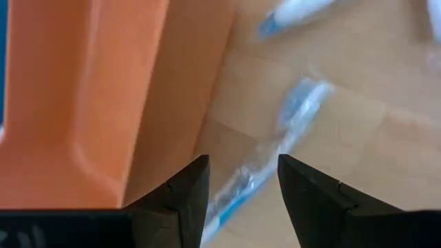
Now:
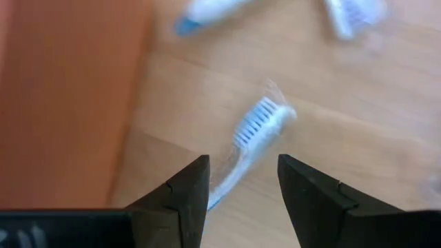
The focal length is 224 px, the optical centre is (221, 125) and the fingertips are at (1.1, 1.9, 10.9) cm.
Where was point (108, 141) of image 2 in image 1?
[188, 128]
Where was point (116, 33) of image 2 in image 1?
[206, 37]
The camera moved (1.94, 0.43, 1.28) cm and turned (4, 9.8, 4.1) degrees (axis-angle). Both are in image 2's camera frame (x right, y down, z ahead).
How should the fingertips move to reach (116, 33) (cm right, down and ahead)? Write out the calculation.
Same point in image 1: (206, 37)
Lens distortion: small
With the camera's turn undone = (206, 37) rotated by (-4, -9.8, -4.1) degrees = (162, 55)
Disparity in x = 162 - 116 = 46 px
Pixels from centre = 162 - 221 = -59 px
Depth = (focal length * move right - pixels from centre * move ahead) / disparity = (224 * 1.94 - (-59) * 1.28) / 46 = (434.56 - (-75.52)) / 46 = 510.08 / 46 = 11.1 cm
Right of the camera = (x - centre x) * depth / focal length = (116 - 221) * 11.1 / 224 = -5.2 cm
Down from the camera = (y - centre y) * depth / focal length = (33 - 125) * 11.1 / 224 = -4.6 cm
From the fingertips = (right, down, depth) - fingertips = (-5.2, -4.6, 11.1) - (1.1, 1.9, 10.9) = (-6.3, -6.5, 0.2) cm
Between the fingers? no
